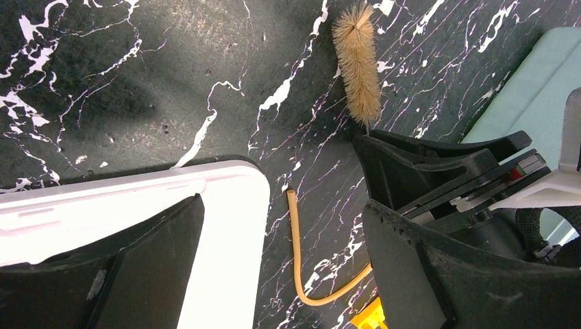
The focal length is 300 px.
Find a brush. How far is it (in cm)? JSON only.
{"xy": [351, 25], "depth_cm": 20.1}
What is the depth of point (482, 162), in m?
0.165
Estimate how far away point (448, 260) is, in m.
0.073
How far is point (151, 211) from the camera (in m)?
0.192
